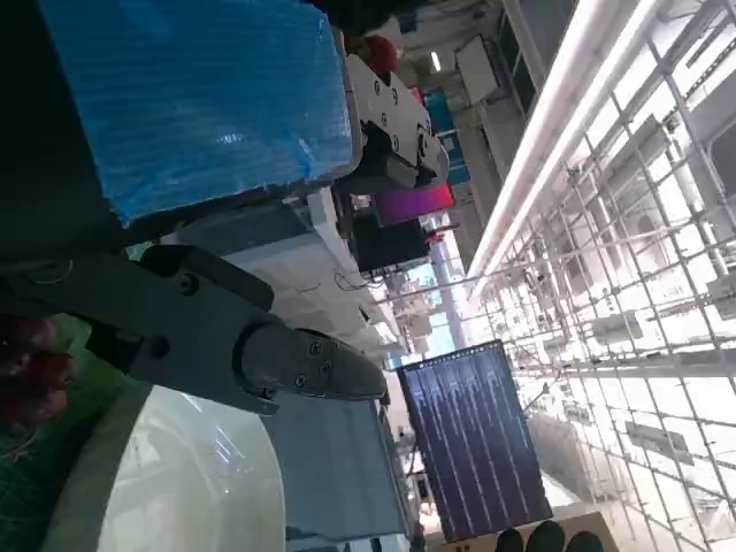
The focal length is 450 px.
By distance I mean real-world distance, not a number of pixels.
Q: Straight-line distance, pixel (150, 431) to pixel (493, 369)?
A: ~4.2 feet
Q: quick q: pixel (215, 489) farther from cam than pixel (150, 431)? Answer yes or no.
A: yes
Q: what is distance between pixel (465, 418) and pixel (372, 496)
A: ~1.2 feet
